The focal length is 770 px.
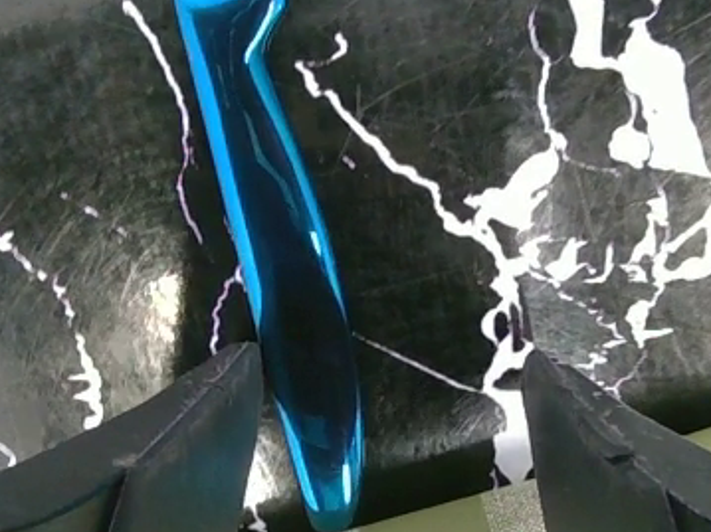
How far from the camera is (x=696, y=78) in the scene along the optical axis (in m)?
0.143

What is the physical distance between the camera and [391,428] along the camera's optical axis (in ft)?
0.520

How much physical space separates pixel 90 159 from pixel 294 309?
47mm

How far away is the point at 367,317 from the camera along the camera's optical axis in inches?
6.02

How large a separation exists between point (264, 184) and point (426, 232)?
3.2cm

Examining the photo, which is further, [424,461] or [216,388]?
[424,461]

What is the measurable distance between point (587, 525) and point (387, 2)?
0.308ft

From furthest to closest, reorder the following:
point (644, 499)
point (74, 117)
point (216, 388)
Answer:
1. point (74, 117)
2. point (216, 388)
3. point (644, 499)

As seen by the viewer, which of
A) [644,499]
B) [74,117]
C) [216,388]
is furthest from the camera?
[74,117]

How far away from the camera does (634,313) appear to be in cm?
15.4

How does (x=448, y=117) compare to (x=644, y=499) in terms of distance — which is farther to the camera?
(x=448, y=117)

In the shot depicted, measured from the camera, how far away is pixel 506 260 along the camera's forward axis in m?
0.151

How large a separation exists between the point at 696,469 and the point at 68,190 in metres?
0.116

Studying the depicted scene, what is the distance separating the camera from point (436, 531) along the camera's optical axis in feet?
0.489

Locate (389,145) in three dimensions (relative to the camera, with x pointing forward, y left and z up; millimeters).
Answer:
(145, -6, 23)

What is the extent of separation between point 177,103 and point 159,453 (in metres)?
0.073

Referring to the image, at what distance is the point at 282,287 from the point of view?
0.151 metres

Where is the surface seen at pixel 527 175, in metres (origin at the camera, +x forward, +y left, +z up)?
(0.147, -0.033, 0.017)

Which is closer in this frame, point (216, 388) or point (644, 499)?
point (644, 499)

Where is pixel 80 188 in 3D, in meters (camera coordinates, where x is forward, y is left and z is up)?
(0.146, 0.051, 0.014)

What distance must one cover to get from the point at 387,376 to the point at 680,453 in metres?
0.073

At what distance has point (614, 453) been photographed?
9.3 cm

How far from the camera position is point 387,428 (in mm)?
158
